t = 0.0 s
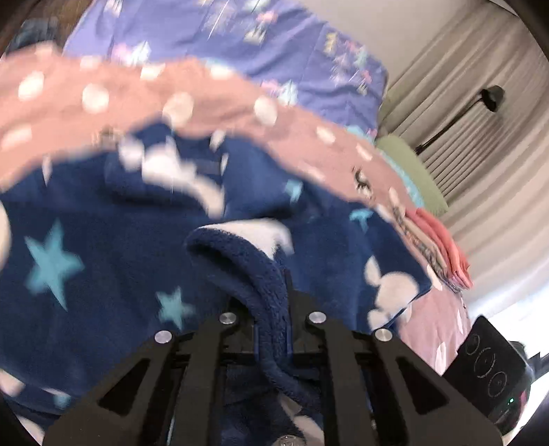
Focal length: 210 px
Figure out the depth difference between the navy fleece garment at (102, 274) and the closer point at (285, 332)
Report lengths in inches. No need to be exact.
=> 1 in
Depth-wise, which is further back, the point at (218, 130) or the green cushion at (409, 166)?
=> the green cushion at (409, 166)
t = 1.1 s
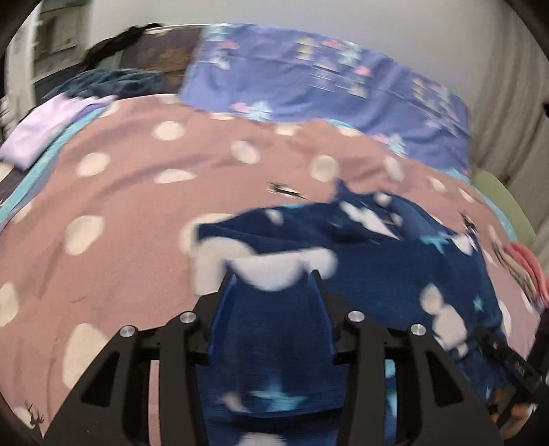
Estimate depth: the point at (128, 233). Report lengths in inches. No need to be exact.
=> 9 in
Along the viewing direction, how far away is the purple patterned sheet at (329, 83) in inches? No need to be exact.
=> 29 in
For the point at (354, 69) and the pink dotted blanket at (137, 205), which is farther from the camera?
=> the point at (354, 69)
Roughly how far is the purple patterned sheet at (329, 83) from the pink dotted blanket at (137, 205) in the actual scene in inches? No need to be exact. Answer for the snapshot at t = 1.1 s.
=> 33 in
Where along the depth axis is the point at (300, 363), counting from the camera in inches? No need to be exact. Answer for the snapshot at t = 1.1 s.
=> 5 in
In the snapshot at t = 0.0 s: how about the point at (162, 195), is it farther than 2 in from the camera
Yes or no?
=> yes
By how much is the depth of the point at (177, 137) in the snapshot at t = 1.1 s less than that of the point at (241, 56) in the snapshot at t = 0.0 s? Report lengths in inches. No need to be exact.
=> 7 in
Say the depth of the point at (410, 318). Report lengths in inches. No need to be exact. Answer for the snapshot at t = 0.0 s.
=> 10 in
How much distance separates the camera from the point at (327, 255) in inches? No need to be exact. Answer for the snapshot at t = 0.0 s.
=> 8 in
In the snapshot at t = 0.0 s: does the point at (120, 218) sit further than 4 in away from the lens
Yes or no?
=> yes
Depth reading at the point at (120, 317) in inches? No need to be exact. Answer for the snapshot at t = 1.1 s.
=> 6 in
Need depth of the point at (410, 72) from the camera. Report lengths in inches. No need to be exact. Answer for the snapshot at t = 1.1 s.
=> 27 in
